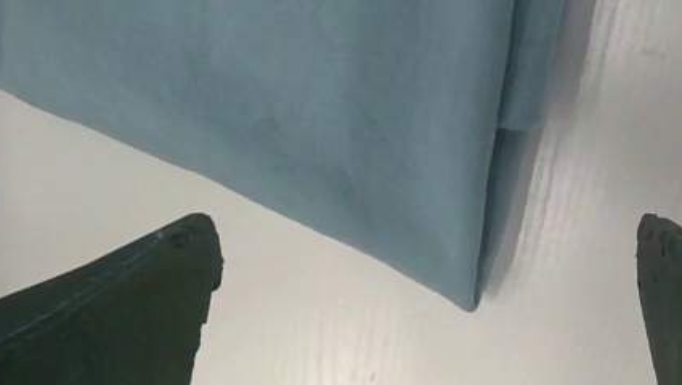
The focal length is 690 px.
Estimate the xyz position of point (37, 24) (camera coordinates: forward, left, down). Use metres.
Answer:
(0.304, 0.125, -0.071)

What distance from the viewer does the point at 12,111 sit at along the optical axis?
36.6 centimetres

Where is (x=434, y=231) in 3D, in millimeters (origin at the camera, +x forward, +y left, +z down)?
(216, -30, 12)

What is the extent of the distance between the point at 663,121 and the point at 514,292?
0.073m

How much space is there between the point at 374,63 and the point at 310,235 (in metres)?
0.078

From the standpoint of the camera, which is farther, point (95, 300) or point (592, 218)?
point (592, 218)

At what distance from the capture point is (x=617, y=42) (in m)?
0.173

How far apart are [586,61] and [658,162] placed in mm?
34

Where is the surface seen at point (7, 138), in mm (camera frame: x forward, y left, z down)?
(376, 166, -28)

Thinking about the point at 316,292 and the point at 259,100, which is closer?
the point at 259,100

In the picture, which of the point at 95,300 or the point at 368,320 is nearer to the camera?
the point at 95,300

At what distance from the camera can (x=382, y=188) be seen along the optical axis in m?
0.222

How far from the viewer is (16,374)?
90mm

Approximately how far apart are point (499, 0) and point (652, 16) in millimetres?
41

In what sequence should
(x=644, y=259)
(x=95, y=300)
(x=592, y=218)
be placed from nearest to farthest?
(x=95, y=300), (x=644, y=259), (x=592, y=218)

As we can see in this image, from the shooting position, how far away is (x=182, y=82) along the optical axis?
26.2 cm

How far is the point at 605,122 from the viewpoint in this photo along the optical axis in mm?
181

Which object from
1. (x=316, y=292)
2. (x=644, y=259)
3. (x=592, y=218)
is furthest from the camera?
(x=316, y=292)

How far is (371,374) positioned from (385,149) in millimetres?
93

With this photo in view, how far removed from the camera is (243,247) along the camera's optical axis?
28.7cm

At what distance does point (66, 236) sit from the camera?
366 mm

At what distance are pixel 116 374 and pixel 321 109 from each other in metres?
0.130

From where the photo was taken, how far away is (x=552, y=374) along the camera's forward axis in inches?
8.42
